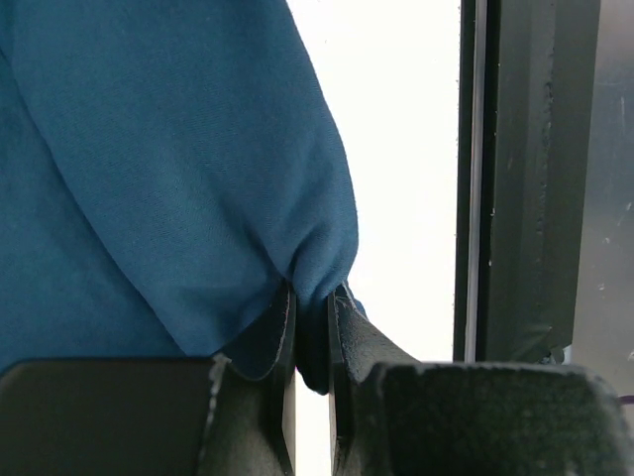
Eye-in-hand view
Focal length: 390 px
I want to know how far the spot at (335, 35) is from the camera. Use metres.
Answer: 0.198 metres
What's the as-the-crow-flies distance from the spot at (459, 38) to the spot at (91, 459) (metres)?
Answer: 0.286 metres
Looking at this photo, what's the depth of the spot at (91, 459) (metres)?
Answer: 0.028 metres
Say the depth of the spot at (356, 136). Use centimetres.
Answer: 21.2 centimetres
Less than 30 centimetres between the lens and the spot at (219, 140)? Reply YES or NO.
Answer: YES
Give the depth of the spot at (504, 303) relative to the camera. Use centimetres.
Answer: 30.9 centimetres
